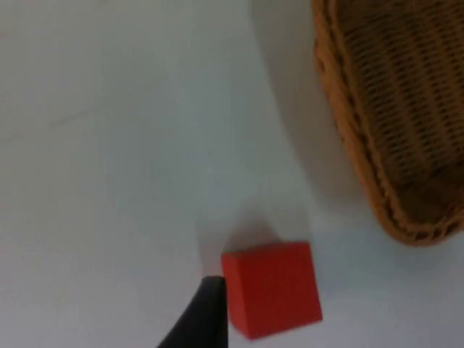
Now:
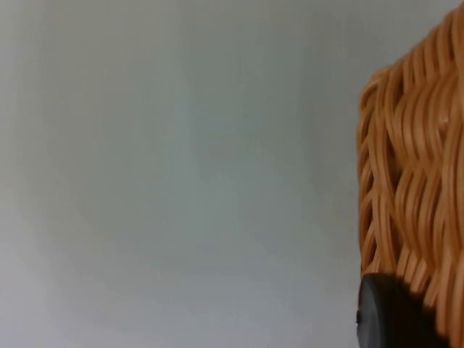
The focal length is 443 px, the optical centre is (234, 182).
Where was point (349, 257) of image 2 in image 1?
out of view
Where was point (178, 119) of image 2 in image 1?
out of view
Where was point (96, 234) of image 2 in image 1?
out of view
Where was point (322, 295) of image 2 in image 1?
out of view
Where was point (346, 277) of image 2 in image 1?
out of view
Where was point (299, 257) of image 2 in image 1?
out of view
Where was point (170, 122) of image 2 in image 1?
out of view
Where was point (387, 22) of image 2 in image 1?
out of view
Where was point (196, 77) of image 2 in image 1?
out of view
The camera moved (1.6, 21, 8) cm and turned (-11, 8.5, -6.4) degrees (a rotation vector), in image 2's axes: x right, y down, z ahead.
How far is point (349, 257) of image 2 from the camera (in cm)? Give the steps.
In image 1: out of view, so can't triangulate
Depth by eye ≈ 33.5 cm
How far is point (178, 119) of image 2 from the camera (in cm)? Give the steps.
In image 1: out of view, so can't triangulate
Depth by eye ≈ 27.9 cm
